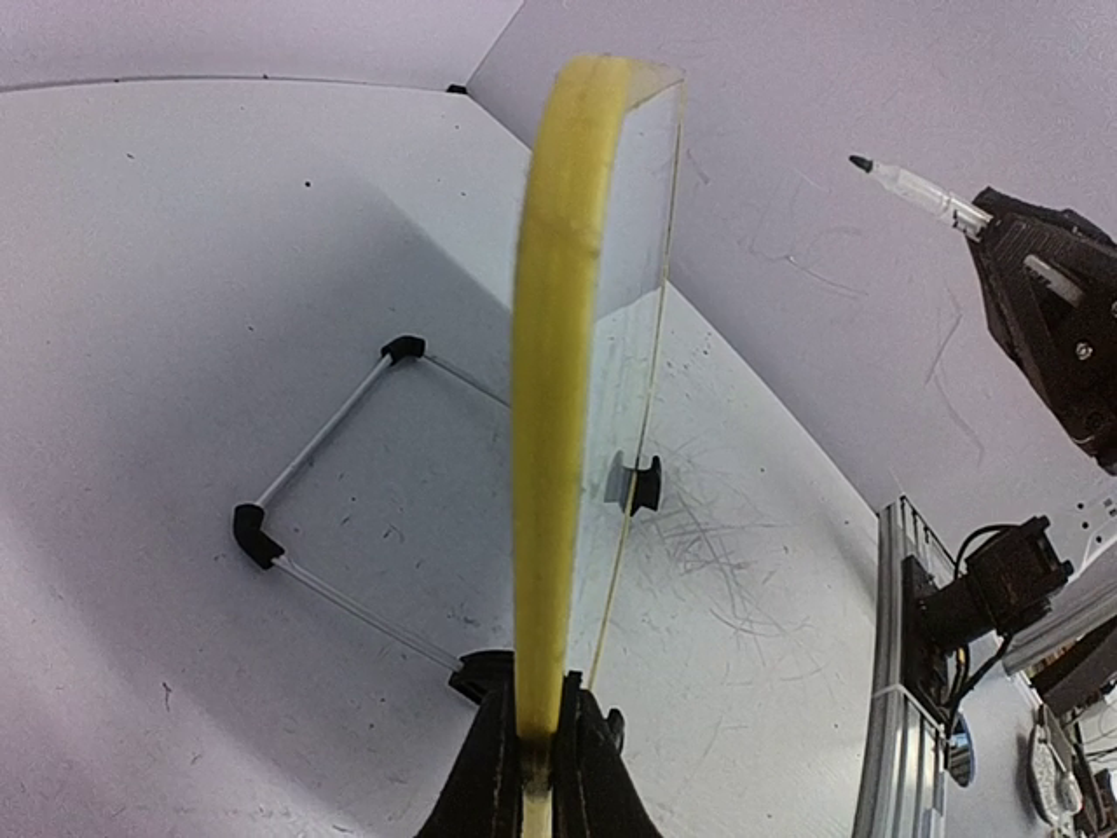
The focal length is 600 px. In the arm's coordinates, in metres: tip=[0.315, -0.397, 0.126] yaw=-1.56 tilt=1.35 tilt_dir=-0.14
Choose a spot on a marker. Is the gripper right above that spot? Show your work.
Marker: at (945, 205)
Going straight down, the gripper lands at: (336, 795)
Gap right in the picture ≈ 0.071 m
Gap up in the picture ≈ 0.115 m
Picture right, in the arm's axes = (cos(yaw), sin(yaw)) = (cos(-1.56), sin(-1.56)) = (0.011, -1.000)
Picture up, in the arm's axes = (-sin(yaw), cos(yaw)) = (1.000, 0.011)
Move = gap right × picture right + gap up × picture up = 0.071 × (0.011, -1.000) + 0.115 × (1.000, 0.011) = (0.116, -0.070) m
Target = tip + move = (0.315, -0.397) + (0.116, -0.070) = (0.431, -0.467) m
Length of the move = √(0.116² + (-0.070)²) = 0.135 m
Lined up (within 0.02 m)? 0.135 ≥ 0.02, so no
